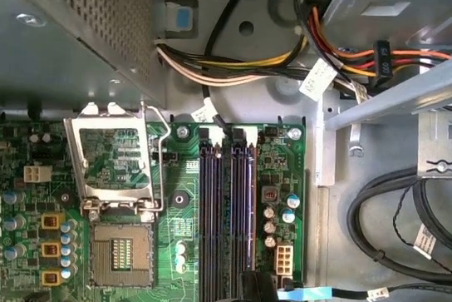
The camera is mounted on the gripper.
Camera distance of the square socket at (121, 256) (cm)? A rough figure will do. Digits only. 21
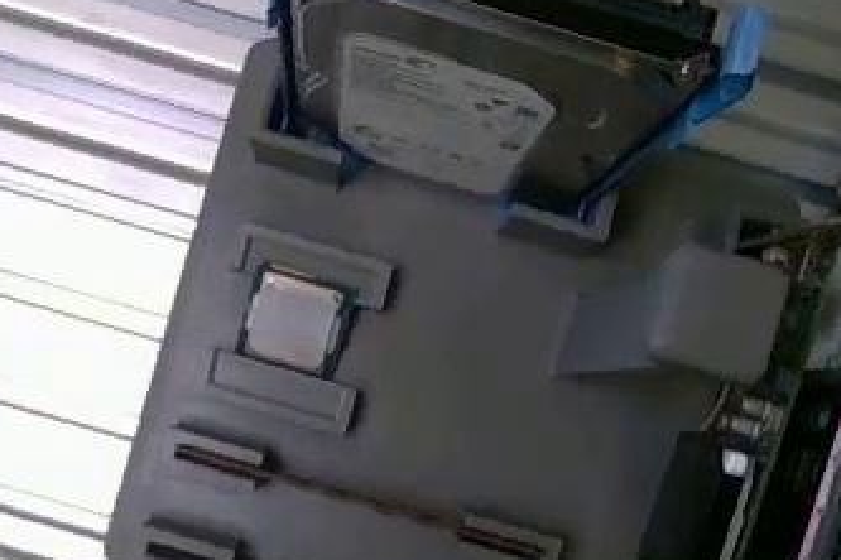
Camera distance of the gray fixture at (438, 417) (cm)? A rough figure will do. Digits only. 37
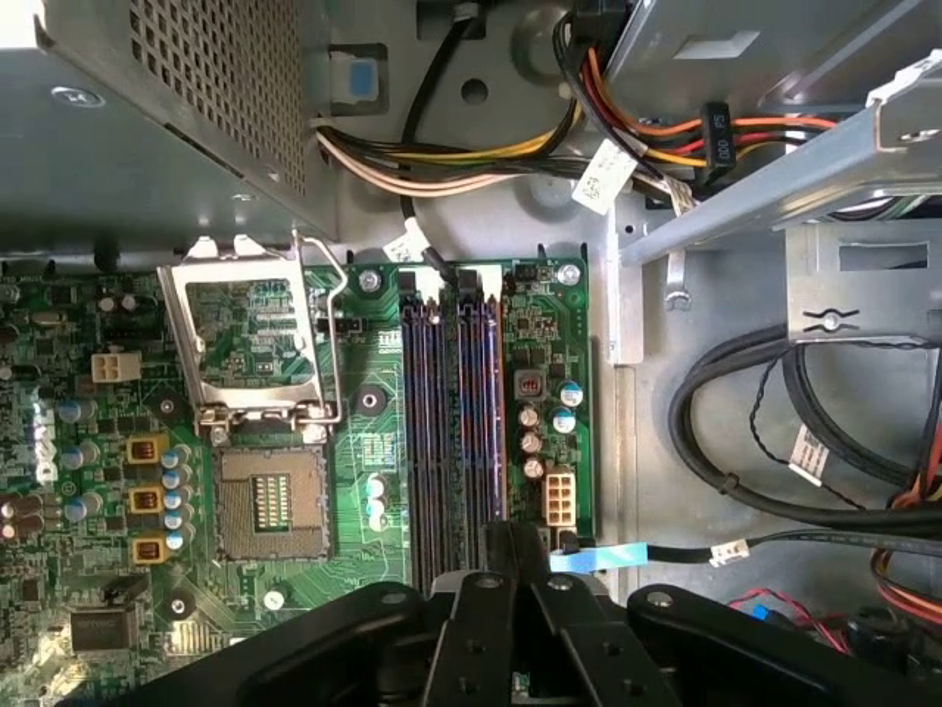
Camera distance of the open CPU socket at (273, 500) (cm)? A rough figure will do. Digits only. 21
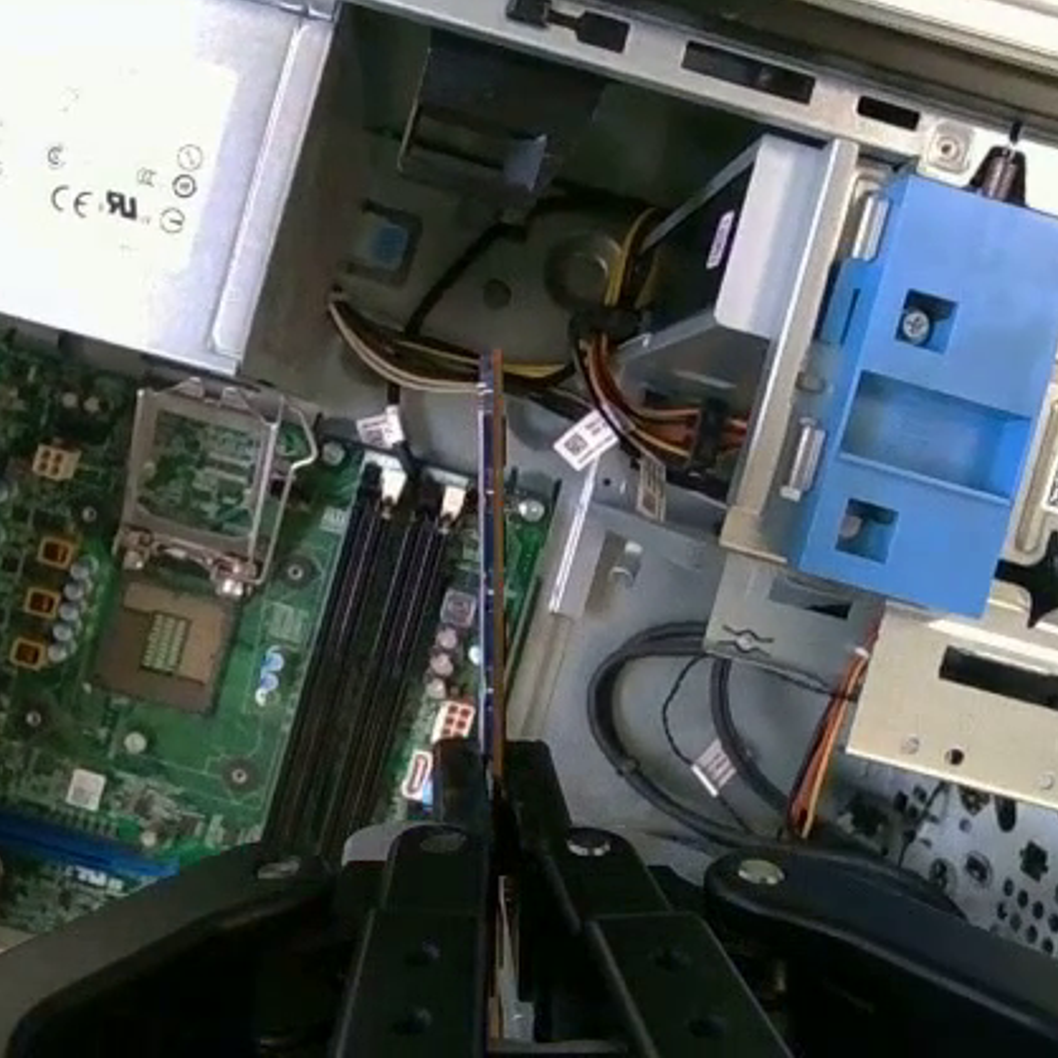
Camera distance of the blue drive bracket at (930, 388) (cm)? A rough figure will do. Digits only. 20
